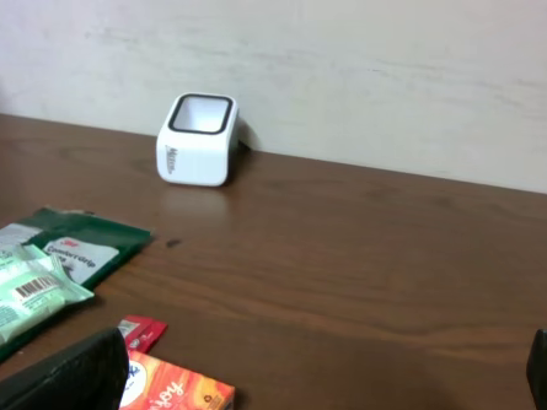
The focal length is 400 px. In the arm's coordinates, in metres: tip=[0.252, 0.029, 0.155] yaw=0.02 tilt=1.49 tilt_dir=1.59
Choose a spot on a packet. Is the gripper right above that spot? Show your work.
Packet: pixel (3, 290)
Spot straight below the gripper: below the picture
Error right in the picture ≈ -0.221 m
Error up in the picture ≈ 0.149 m
Picture right, in the arm's axes = (cos(yaw), sin(yaw)) = (cos(0.02), sin(0.02)) = (1.000, 0.020)
Picture up, in the arm's axes = (-sin(yaw), cos(yaw)) = (-0.020, 1.000)
Move = error right · picture right + error up · picture up = -0.221 · (1.000, 0.020) + 0.149 · (-0.020, 1.000) = (-0.224, 0.145) m
New position = tip + move = (0.252, 0.029) + (-0.224, 0.145) = (0.028, 0.174) m
Length of the move = √((-0.224)² + 0.145²) = 0.267 m
Lined up (within 0.02 m)? 0.267 ≥ 0.02, so no
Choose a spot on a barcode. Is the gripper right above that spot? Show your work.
Barcode: pixel (41, 282)
Spot straight below the gripper: below the picture
Error right in the picture ≈ -0.204 m
Error up in the picture ≈ 0.163 m
Picture right, in the arm's axes = (cos(yaw), sin(yaw)) = (cos(0.02), sin(0.02)) = (1.000, 0.020)
Picture up, in the arm's axes = (-sin(yaw), cos(yaw)) = (-0.020, 1.000)
Move = error right · picture right + error up · picture up = -0.204 · (1.000, 0.020) + 0.163 · (-0.020, 1.000) = (-0.207, 0.159) m
New position = tip + move = (0.252, 0.029) + (-0.207, 0.159) = (0.045, 0.188) m
Length of the move = √((-0.207)² + 0.159²) = 0.261 m
Lined up (within 0.02 m)? 0.261 ≥ 0.02, so no
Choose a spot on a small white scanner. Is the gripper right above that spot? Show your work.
Small white scanner: pixel (197, 136)
Spot straight below the gripper: below the picture
Error right in the picture ≈ -0.153 m
Error up in the picture ≈ 0.401 m
Picture right, in the arm's axes = (cos(yaw), sin(yaw)) = (cos(0.02), sin(0.02)) = (1.000, 0.020)
Picture up, in the arm's axes = (-sin(yaw), cos(yaw)) = (-0.020, 1.000)
Move = error right · picture right + error up · picture up = -0.153 · (1.000, 0.020) + 0.401 · (-0.020, 1.000) = (-0.161, 0.398) m
New position = tip + move = (0.252, 0.029) + (-0.161, 0.398) = (0.091, 0.427) m
Length of the move = √((-0.161)² + 0.398²) = 0.429 m
Lined up (within 0.02 m)? 0.429 ≥ 0.02, so no
